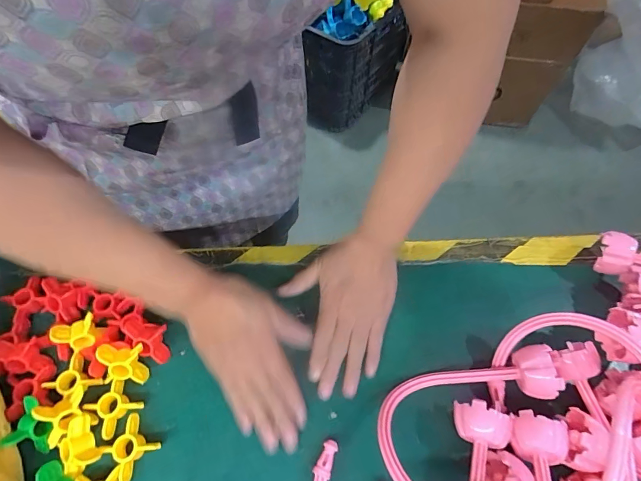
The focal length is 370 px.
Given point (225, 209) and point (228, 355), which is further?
point (225, 209)

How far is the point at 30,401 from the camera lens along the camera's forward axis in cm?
33.9

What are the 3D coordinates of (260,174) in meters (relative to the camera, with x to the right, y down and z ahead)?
(-0.094, -0.104, 0.574)

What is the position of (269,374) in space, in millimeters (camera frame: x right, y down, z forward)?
(-50, 133, 362)

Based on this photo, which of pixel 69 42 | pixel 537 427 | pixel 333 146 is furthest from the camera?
pixel 333 146

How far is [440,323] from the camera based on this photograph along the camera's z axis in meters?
0.422

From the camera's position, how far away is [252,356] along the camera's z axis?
358mm

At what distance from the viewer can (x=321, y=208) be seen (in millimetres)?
1277

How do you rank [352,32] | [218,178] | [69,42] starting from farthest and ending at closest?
1. [352,32]
2. [218,178]
3. [69,42]

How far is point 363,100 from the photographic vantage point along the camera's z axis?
1.423 metres

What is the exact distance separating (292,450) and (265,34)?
13.82 inches

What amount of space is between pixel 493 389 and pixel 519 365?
0.035 m

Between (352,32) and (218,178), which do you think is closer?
(218,178)

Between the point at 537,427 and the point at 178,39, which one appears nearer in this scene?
the point at 178,39

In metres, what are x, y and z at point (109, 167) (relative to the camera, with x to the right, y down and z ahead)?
(-0.257, -0.089, 0.436)

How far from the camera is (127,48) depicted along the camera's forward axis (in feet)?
0.629

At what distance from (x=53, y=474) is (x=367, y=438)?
0.936 feet

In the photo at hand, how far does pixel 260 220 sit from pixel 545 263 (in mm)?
461

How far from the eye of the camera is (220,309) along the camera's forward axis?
1.150 ft

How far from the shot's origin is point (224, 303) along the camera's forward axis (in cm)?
35.1

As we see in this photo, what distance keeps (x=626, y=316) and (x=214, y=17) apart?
1.398 feet

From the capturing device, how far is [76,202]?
0.924 feet

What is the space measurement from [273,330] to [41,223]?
21.5 centimetres
